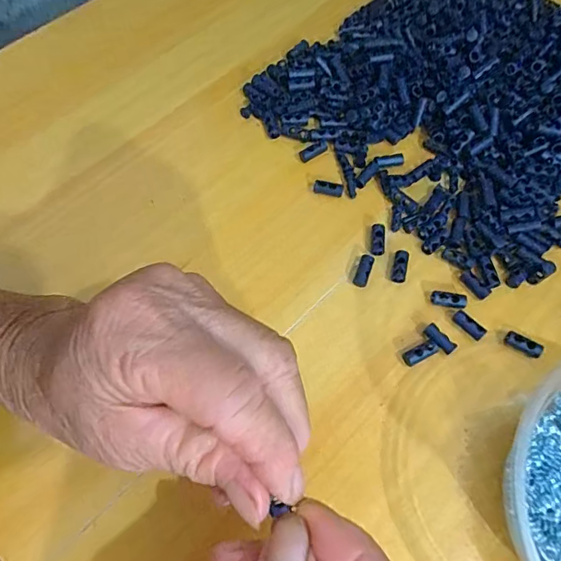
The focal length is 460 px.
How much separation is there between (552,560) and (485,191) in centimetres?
19.2

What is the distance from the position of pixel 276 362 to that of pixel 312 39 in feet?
0.926

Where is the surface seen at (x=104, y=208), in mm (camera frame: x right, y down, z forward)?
(-109, -44, 281)

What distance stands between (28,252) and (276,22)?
0.244 m

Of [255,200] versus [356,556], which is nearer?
[356,556]

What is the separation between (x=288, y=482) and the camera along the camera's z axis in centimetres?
14.3

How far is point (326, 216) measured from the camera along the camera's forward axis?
280mm

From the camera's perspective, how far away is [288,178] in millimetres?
291

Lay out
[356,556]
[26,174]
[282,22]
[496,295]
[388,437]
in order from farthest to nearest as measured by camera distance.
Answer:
[282,22]
[26,174]
[496,295]
[388,437]
[356,556]

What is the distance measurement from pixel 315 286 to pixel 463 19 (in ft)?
0.750

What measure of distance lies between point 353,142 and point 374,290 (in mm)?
101

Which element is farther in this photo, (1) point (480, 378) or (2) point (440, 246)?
(2) point (440, 246)

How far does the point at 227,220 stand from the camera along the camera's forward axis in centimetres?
27.6

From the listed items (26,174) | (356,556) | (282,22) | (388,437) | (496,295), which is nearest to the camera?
(356,556)

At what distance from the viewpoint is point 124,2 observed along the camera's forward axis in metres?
0.354

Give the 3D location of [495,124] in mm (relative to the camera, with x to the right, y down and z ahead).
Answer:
(137, -99, 289)

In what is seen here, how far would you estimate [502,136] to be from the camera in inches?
11.37

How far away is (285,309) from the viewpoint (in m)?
0.255

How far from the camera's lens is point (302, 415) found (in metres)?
0.155

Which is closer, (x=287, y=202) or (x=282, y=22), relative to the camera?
(x=287, y=202)

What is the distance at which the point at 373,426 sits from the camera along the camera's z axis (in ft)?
0.759

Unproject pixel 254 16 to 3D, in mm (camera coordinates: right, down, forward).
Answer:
(-20, -200, 346)

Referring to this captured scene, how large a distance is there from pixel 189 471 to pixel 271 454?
3.3cm
